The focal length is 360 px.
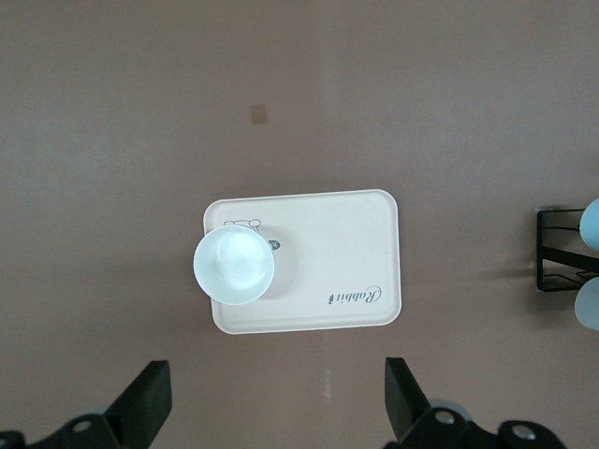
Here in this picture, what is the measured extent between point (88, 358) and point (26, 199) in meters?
0.283

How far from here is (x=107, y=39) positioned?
555 millimetres

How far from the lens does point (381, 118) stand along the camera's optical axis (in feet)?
1.841

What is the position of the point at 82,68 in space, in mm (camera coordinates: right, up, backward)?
(-342, 249, -560)

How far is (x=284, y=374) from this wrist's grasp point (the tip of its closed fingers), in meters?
0.482

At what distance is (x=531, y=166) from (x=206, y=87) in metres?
0.523

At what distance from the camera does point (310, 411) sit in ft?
2.020

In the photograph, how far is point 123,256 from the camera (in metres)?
0.592

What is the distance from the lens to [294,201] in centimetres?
57.6

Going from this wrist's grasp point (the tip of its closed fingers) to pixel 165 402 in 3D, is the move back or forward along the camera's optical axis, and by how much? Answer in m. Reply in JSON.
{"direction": "back", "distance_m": 0.019}

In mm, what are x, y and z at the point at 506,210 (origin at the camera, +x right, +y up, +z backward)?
(325, 30, -574)

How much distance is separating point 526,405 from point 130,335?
679mm

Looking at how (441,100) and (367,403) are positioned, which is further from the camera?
(367,403)

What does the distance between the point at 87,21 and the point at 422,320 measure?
0.707 meters

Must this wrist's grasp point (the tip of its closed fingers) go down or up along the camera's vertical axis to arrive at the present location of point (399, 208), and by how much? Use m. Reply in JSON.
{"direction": "up", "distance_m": 0.095}

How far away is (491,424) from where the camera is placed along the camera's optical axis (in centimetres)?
61.2

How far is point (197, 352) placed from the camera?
1.994 ft

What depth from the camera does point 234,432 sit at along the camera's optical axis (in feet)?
2.041

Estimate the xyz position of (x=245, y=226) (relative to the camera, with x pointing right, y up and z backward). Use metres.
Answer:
(-0.083, 0.003, -0.528)

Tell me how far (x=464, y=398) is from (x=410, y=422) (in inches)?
23.34

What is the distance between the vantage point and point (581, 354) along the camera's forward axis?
1.960 feet

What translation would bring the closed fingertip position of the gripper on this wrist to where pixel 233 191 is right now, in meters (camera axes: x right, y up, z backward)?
(-0.099, 0.122, -0.413)

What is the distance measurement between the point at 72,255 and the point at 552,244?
77.9 cm
